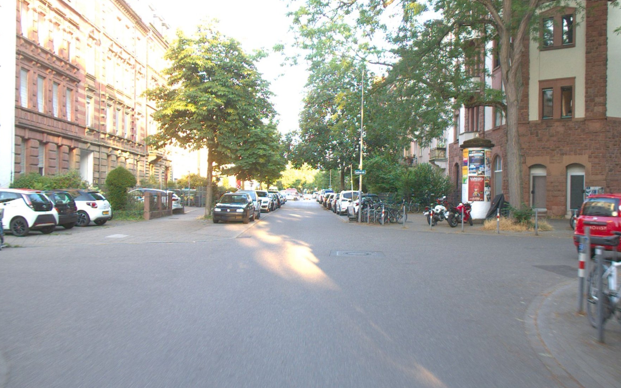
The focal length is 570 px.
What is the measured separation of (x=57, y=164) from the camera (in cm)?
3427

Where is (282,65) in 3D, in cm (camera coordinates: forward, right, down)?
(2328, -112, -498)

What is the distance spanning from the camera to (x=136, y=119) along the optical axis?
50.5m

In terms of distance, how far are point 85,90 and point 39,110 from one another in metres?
7.22

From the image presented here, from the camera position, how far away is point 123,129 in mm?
46571

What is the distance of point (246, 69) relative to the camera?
29.7 meters

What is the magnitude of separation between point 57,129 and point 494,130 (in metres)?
27.0

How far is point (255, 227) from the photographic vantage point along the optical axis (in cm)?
2486

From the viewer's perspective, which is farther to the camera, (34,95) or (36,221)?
(34,95)

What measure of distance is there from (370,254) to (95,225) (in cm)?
1447

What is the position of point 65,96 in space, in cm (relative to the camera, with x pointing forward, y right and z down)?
(3548, -1510, -575)

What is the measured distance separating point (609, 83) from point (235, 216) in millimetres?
21184

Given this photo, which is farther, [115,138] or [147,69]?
[147,69]

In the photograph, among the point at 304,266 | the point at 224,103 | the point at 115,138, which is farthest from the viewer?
the point at 115,138

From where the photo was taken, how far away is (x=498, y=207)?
1084 inches

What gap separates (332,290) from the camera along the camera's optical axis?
8.63 meters

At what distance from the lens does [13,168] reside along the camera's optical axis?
2926 cm

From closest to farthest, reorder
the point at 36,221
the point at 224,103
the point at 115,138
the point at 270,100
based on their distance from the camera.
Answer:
the point at 36,221 < the point at 224,103 < the point at 270,100 < the point at 115,138

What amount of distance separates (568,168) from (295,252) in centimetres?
2423

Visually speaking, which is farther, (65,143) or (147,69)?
(147,69)

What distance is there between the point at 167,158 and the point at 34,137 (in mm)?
29919

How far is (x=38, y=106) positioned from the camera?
3203 centimetres

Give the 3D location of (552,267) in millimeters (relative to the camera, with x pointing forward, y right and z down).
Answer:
(11851, 5059, 1454)
